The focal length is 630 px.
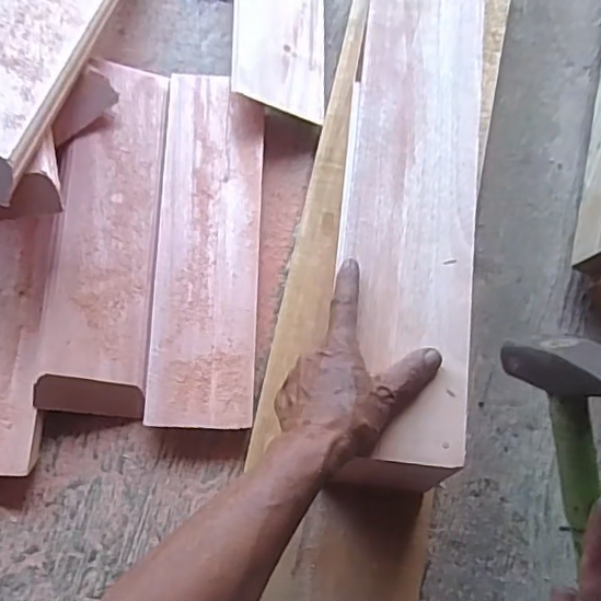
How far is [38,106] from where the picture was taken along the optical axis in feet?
2.099

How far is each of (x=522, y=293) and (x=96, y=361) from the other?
474 millimetres

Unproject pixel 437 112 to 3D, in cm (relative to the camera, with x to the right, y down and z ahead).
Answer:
(12.2, -16.0, 62.0)

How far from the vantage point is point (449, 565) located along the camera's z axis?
0.614 meters

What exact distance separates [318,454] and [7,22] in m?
0.537

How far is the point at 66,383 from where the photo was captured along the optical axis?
63.1 centimetres

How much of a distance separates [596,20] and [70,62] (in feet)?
2.129

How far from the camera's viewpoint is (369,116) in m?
0.613

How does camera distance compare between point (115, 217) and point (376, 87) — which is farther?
point (115, 217)

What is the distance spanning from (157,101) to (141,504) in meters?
0.461

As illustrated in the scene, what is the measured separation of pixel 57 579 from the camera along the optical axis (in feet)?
1.927

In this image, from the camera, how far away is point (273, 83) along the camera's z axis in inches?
30.74

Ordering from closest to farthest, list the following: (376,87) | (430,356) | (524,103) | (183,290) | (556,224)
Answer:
(430,356)
(376,87)
(183,290)
(556,224)
(524,103)

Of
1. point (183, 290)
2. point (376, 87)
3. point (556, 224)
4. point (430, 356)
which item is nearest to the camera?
point (430, 356)

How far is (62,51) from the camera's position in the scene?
2.284ft

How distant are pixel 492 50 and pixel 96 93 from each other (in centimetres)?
45.6

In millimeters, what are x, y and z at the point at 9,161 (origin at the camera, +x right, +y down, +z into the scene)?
(-255, -114, 586)

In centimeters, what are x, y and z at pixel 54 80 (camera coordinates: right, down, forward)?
(-23.9, -20.3, 66.7)

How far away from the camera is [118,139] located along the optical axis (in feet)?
2.475

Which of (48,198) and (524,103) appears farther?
(524,103)

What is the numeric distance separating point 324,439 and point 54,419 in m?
0.353

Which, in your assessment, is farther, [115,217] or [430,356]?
[115,217]

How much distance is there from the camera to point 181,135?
2.544 feet
